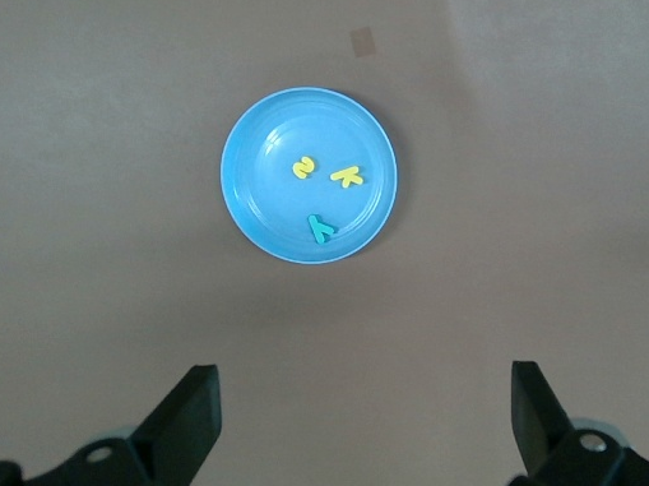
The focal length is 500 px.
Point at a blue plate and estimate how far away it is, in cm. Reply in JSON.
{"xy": [259, 207], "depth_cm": 57.2}
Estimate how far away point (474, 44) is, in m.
0.547
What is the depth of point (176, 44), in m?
0.559
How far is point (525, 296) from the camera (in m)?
0.584
